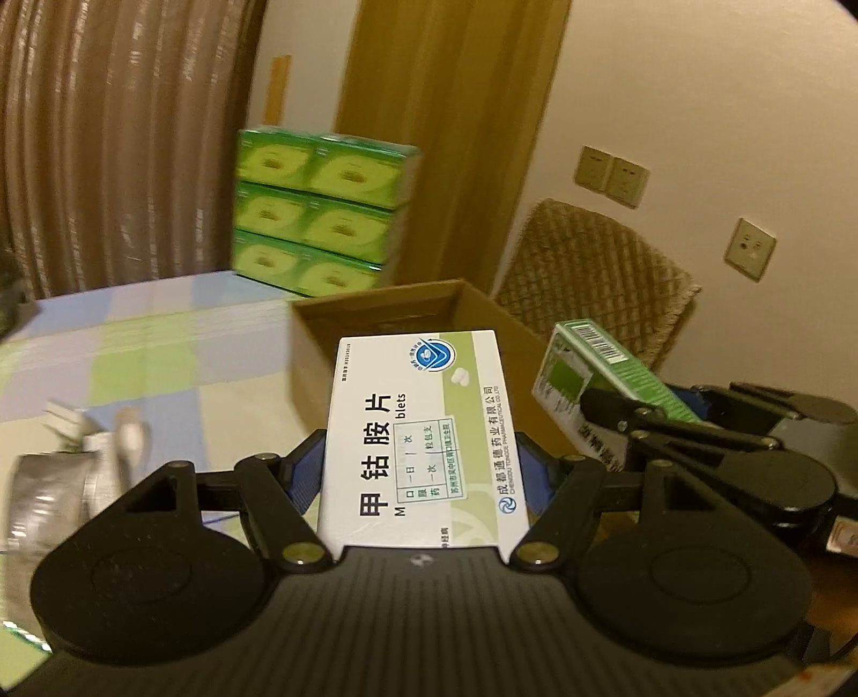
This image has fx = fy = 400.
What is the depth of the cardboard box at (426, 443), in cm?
14.1
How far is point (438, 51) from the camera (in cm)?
60.2
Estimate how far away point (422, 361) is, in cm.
16.1
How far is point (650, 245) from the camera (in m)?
0.664
